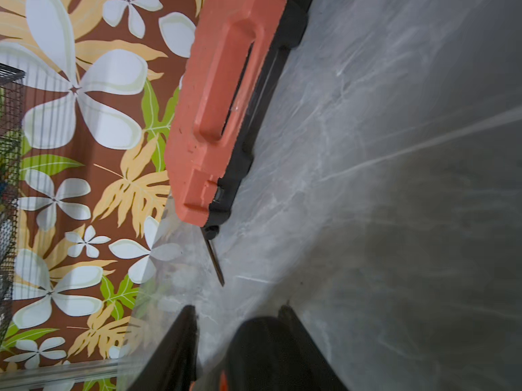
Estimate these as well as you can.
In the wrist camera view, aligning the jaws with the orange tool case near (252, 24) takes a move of 1.2 centimeters right and 11.7 centimeters up.
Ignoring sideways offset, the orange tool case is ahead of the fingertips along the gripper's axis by 15.4 centimeters.
